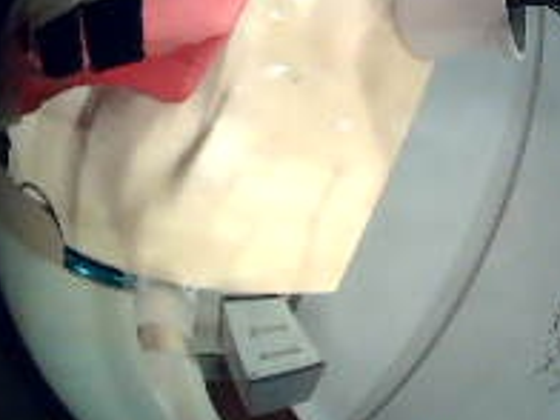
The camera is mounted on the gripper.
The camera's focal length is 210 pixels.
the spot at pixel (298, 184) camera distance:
34.0cm
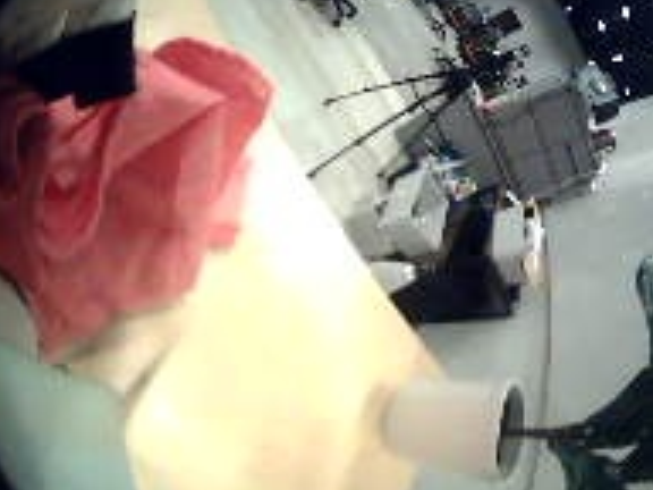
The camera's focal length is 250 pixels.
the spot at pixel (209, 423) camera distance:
26.5cm
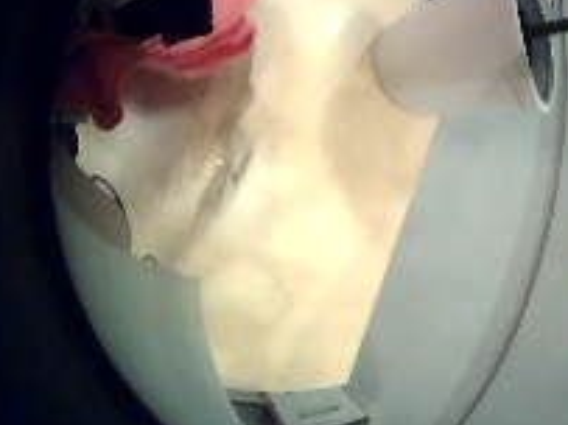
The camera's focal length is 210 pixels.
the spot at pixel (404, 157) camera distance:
28.6cm
